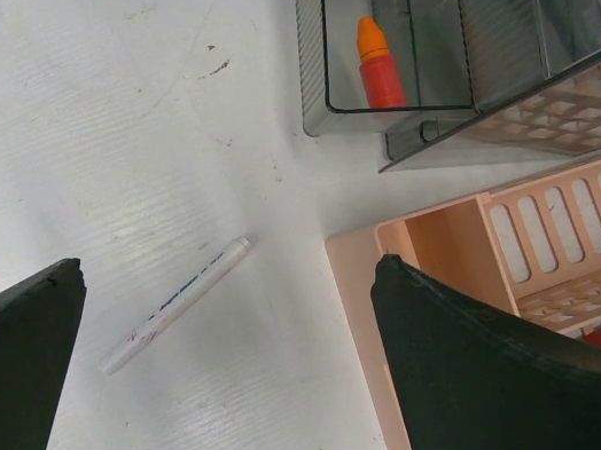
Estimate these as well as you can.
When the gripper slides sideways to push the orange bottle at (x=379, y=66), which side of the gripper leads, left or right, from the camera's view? right
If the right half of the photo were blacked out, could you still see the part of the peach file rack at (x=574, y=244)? no
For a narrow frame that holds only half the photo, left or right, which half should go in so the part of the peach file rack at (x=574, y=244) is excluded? left
